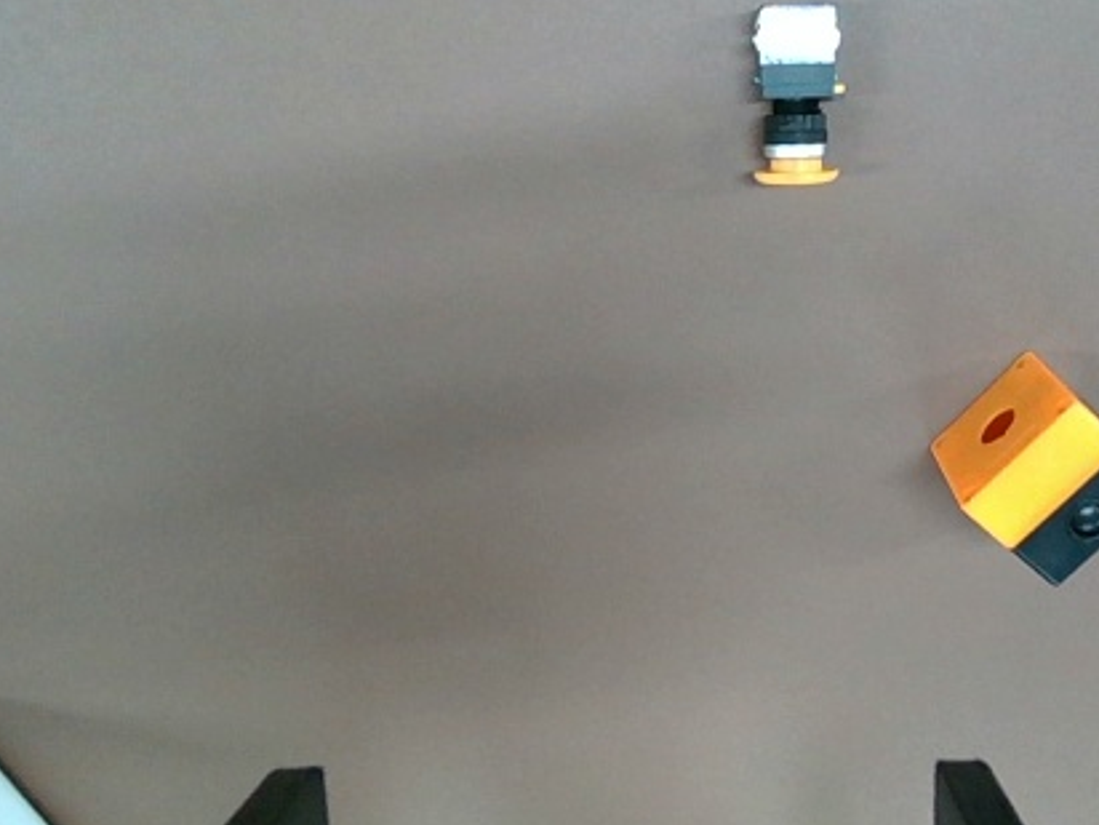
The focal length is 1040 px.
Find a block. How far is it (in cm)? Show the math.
Position in the image: (1041, 471)
Opposite edges: (986, 529), (1097, 418)
Size in the image = sqrt((1097 - 986)**2 + (529 - 418)**2) = 157 px
Physical size ~ 7.0 cm
Depth = focal length * physical size / size in the image = 1040 * 7.0 / 157 = 46.4 cm
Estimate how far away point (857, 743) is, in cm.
60.8
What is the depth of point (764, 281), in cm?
50.8
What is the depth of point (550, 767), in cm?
61.6
